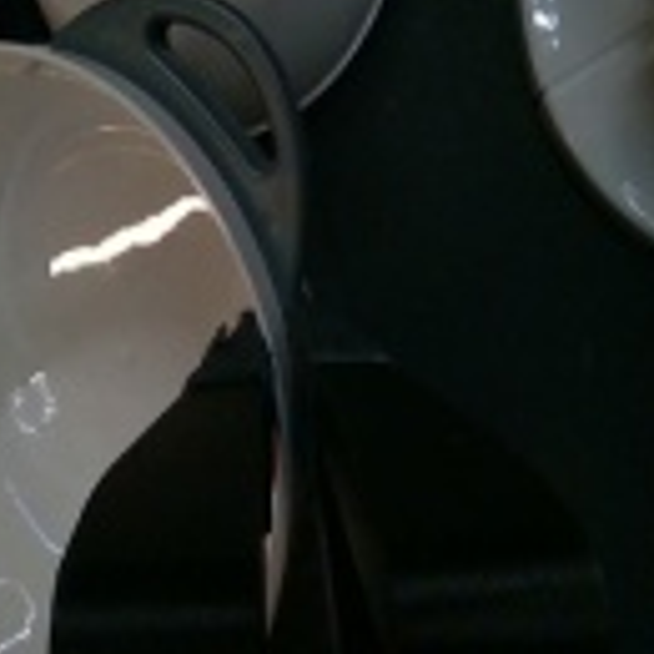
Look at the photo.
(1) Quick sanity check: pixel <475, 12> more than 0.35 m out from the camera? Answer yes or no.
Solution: no
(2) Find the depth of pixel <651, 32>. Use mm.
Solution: Around 225 mm.
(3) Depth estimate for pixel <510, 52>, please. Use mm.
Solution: It's roughly 236 mm from the lens.
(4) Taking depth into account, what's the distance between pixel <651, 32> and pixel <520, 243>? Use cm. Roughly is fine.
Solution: It's about 6 cm.
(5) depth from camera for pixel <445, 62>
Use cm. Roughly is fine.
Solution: Pixel <445, 62> sits about 24 cm away.
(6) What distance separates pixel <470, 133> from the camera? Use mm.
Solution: Around 236 mm.
